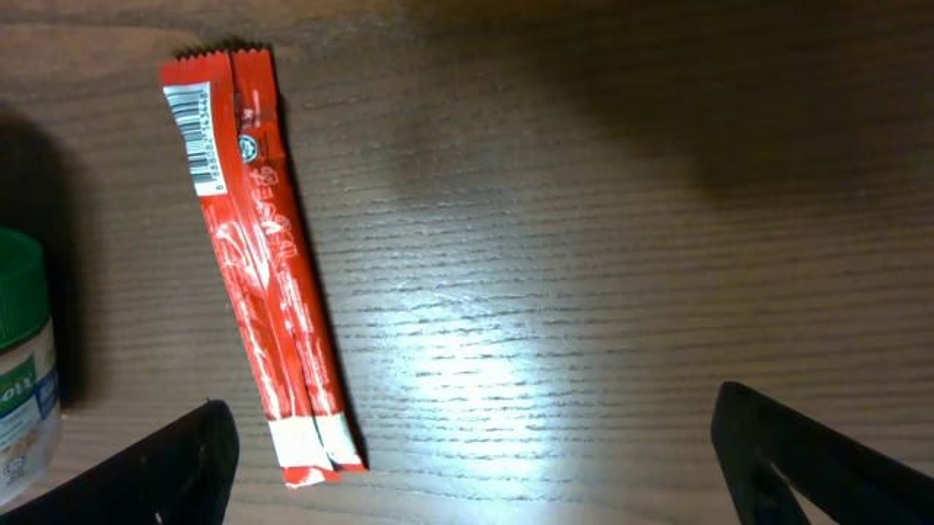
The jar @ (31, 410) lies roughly 16.0 cm from the fingertips.
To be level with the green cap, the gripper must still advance 6.0 cm.
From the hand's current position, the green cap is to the left.
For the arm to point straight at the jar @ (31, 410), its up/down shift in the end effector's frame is 4.1 cm down.
